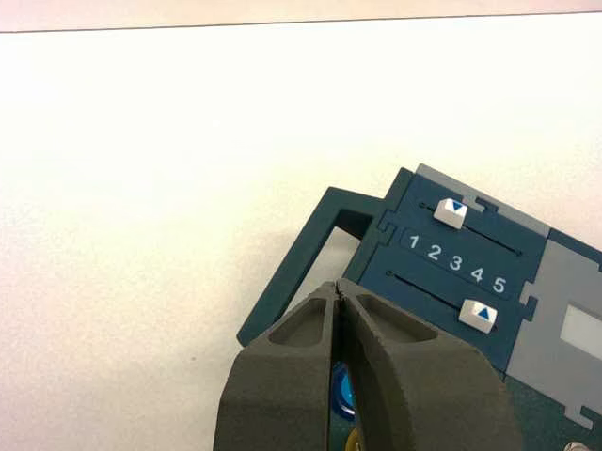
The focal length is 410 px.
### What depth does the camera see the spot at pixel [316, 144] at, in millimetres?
397 millimetres

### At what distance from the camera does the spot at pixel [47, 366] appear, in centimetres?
29.9 centimetres

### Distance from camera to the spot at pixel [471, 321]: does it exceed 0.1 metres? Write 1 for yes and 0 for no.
1

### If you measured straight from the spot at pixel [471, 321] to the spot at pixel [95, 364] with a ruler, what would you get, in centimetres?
26.5 centimetres

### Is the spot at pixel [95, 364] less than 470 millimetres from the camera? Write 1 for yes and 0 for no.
1

